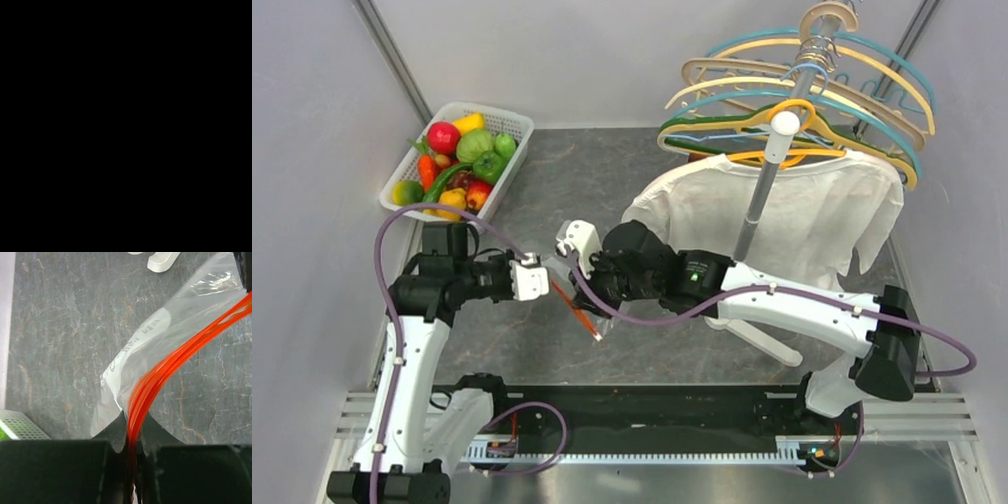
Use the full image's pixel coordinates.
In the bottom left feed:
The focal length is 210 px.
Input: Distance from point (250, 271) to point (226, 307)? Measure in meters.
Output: 0.250
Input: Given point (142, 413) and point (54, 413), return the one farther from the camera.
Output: point (54, 413)
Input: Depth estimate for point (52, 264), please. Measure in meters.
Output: 0.510
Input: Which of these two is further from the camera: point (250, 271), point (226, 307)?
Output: point (226, 307)
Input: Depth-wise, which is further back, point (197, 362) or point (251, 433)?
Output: point (197, 362)
